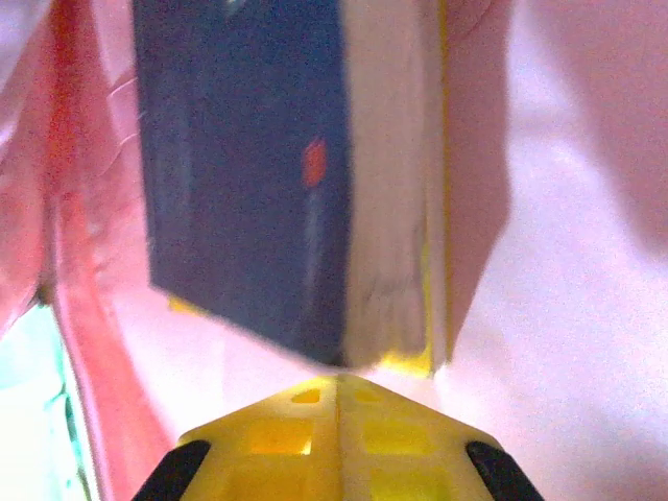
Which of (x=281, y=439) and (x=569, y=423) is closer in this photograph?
(x=281, y=439)

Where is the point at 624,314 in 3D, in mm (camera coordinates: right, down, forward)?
(73, 16, 101)

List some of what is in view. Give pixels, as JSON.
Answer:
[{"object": "dark blue book", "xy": [251, 167]}]

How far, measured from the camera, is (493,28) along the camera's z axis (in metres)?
0.110

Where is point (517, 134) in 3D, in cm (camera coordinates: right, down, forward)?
(5.0, -3.2, 11.1)

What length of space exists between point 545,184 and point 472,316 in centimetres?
4.5

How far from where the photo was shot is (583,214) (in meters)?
0.104

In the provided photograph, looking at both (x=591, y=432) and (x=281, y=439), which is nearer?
(x=281, y=439)

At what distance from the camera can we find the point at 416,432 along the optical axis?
0.233 feet

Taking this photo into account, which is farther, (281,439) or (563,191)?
(563,191)

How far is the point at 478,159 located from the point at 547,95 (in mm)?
23

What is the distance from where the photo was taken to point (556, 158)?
0.346 feet

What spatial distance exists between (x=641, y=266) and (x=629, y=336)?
0.059 ft

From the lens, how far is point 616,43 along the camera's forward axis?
9.3cm

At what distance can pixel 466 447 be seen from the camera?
0.205 feet

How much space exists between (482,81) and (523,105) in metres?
0.014

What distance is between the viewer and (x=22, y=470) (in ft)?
2.044

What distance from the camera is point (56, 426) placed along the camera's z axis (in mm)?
489
